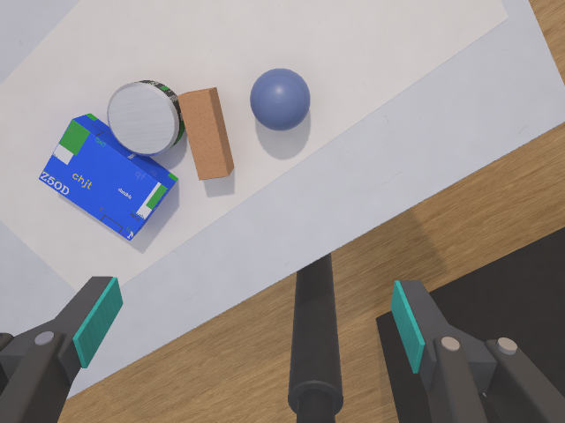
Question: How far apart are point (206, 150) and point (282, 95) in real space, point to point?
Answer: 115 mm.

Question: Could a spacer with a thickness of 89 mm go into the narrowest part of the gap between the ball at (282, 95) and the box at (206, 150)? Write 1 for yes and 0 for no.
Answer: 0

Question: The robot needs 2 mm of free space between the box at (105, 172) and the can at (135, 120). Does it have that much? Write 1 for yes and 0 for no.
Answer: 1

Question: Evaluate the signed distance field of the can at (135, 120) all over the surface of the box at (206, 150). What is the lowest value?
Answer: 7 mm.

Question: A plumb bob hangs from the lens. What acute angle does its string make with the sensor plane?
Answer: 66°.

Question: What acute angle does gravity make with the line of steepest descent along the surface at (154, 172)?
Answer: 1°.

